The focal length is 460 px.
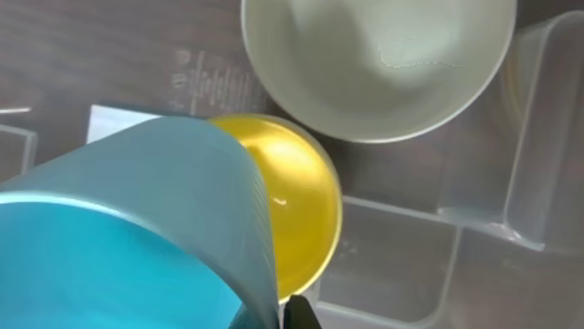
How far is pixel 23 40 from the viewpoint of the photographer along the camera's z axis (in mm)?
296

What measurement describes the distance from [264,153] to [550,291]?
189 millimetres

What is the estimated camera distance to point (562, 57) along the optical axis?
0.811 ft

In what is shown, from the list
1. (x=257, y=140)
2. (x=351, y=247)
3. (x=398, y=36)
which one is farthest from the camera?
(x=351, y=247)

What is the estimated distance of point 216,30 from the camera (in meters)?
0.280

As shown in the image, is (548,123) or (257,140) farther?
(548,123)

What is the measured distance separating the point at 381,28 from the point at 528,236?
146mm

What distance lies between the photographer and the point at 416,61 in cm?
25.3

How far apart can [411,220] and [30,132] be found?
0.253m

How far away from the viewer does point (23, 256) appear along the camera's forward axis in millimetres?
116

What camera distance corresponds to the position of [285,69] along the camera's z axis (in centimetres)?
24.1

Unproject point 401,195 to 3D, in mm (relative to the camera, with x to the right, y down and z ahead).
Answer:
(64, 18, 274)

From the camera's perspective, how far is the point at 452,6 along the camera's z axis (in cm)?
24.3

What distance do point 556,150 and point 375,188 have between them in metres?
0.102

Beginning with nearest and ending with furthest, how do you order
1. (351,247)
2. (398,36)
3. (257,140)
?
(257,140), (398,36), (351,247)

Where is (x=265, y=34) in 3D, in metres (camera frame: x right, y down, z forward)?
(-0.013, -0.064, 0.226)

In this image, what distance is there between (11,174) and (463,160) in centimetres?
29.1

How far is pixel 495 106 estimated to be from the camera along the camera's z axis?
26.8cm

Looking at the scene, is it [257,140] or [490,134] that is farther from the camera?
[490,134]

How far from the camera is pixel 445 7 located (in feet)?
0.810

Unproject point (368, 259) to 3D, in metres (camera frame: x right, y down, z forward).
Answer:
(0.046, 0.057, 0.277)

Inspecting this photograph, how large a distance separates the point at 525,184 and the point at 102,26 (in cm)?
27.6

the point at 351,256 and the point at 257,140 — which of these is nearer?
the point at 257,140
